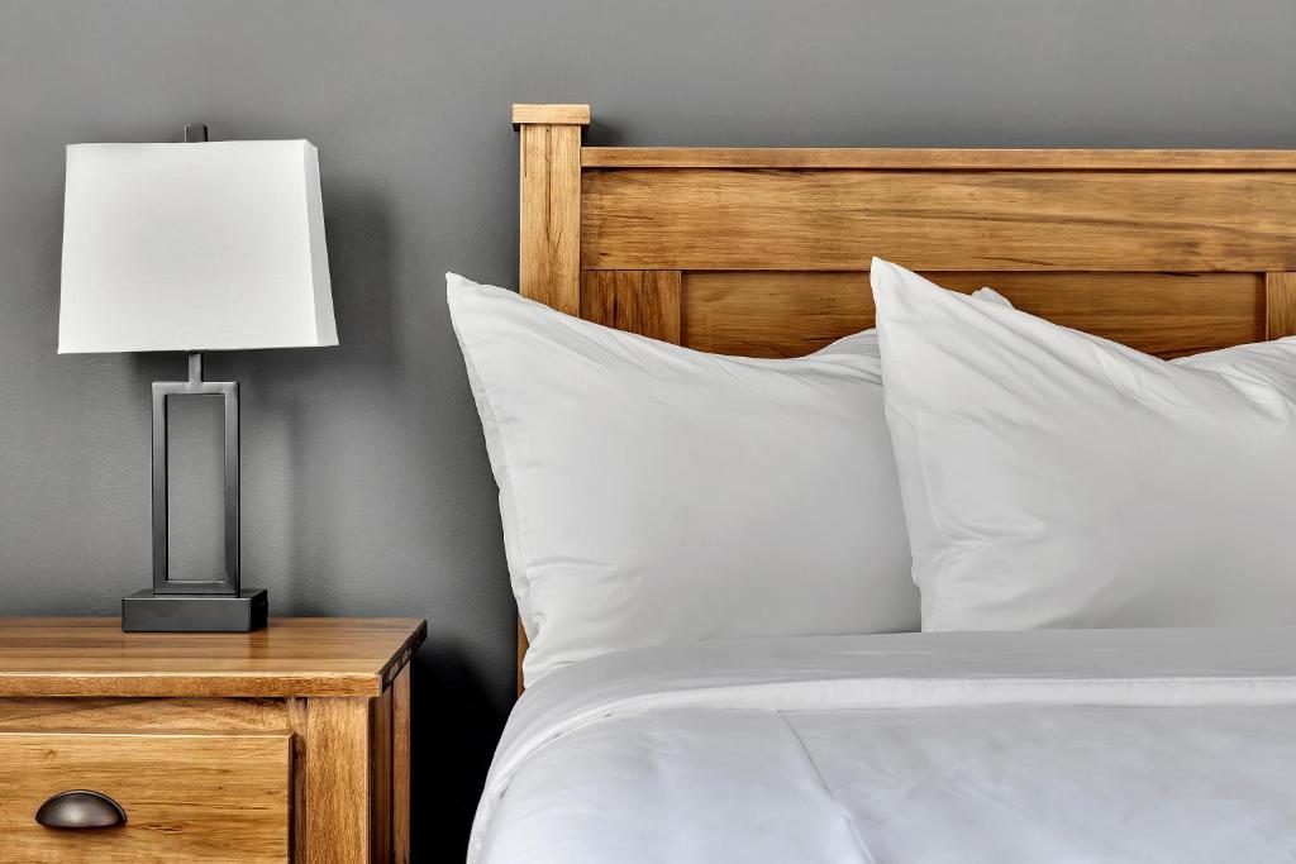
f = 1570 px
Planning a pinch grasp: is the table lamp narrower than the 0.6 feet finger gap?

nope

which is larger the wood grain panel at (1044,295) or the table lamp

the wood grain panel

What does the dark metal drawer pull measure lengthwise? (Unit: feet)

0.3 feet

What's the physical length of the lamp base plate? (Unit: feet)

0.6 feet

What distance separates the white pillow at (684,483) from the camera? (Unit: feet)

5.7 feet

